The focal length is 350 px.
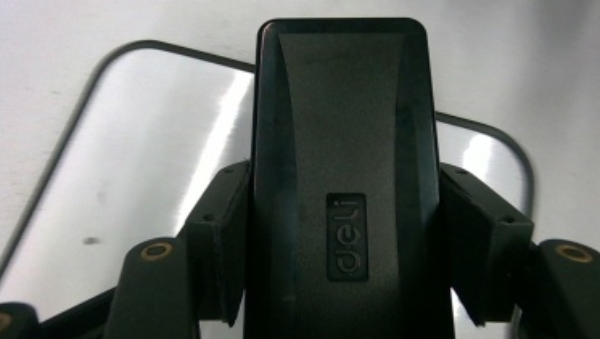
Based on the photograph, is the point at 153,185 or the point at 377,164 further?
the point at 153,185

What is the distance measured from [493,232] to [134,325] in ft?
0.193

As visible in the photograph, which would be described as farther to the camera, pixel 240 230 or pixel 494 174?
pixel 494 174

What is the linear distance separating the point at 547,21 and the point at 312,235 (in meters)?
0.131

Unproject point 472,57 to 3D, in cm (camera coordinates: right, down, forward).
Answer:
(6.6, -4.3, 13.1)

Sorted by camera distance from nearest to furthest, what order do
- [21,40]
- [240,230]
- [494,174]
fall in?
[240,230] → [494,174] → [21,40]

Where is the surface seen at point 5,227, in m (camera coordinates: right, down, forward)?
(-0.107, 0.021, 0.130)

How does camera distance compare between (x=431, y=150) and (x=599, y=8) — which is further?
(x=599, y=8)

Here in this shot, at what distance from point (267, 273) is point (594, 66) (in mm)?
142

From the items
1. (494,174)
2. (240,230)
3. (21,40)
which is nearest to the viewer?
(240,230)

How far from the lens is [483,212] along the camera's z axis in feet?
0.211

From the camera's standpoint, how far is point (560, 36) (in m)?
0.131

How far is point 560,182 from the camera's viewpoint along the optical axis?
118 millimetres

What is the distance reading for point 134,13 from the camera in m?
0.147

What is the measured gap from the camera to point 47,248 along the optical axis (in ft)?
0.402

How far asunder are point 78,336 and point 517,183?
0.415 feet

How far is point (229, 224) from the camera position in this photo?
0.069 m

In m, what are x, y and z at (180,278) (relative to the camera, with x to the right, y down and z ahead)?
(-0.019, 0.017, 0.056)

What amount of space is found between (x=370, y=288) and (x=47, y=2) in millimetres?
174

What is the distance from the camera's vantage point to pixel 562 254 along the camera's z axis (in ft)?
0.190

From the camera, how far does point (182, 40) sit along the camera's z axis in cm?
14.2

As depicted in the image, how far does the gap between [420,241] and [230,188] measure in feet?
0.146

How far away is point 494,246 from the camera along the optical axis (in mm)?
62
